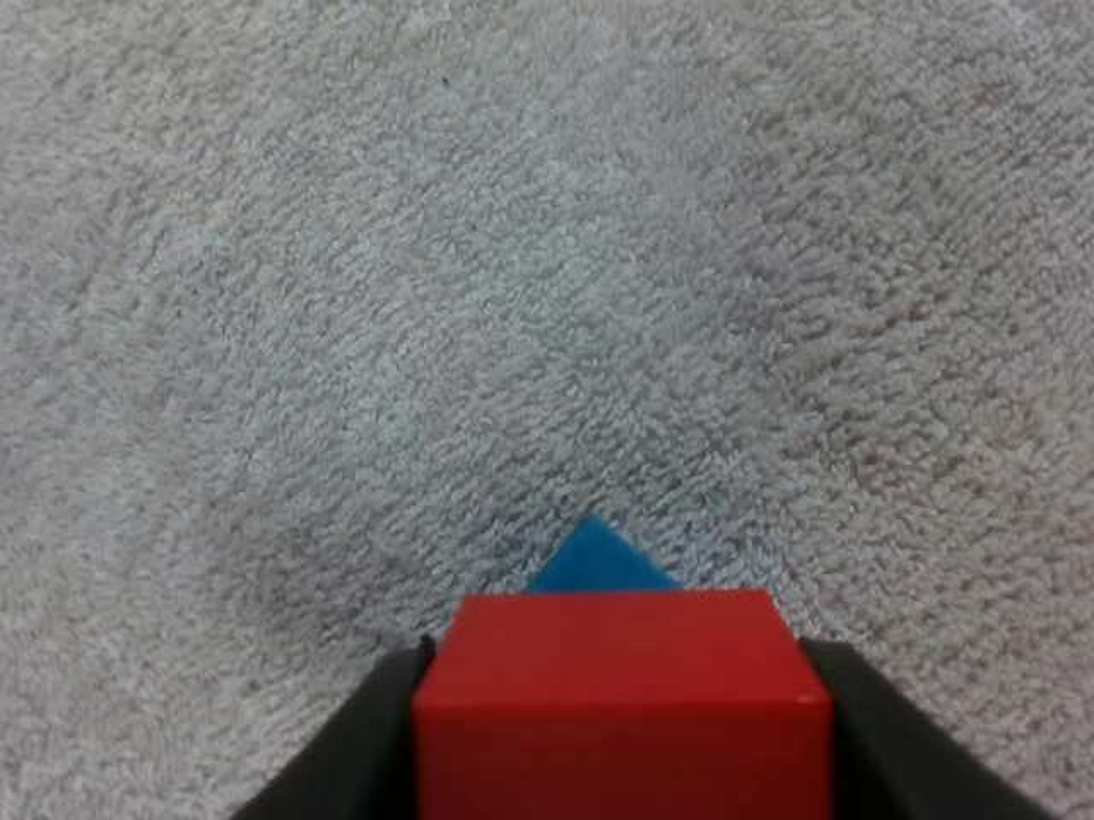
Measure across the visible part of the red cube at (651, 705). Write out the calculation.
Real span ≈ 3.7 cm
Edge pixels: (414, 705), (829, 705)
Apparent span = 829 - 414 = 415 px
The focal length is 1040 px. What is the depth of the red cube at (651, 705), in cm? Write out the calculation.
Depth = focal length × real span / apparent span = 1040 × 3.7 / 415 = 9.3 cm
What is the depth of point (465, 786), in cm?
9.3
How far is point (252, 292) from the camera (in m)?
0.196
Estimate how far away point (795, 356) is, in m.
0.193
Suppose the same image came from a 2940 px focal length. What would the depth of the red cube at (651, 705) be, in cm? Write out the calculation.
Depth = focal length × real span / apparent span = 2940 × 3.7 / 415 = 26.2 cm
